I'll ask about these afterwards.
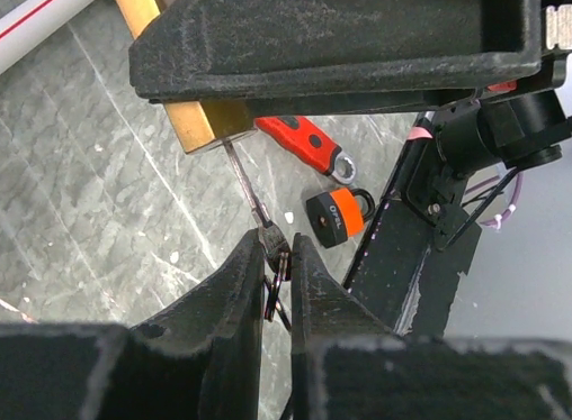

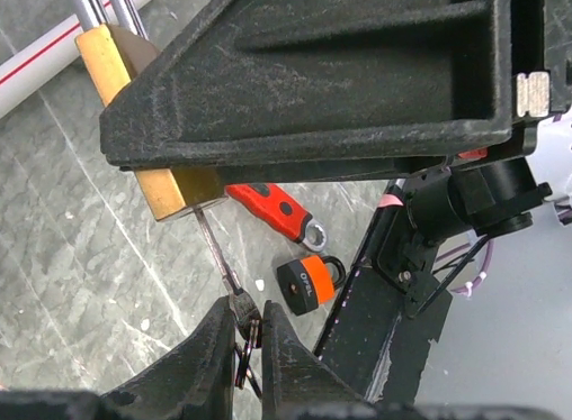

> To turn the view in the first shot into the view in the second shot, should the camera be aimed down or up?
up
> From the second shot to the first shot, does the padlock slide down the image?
no
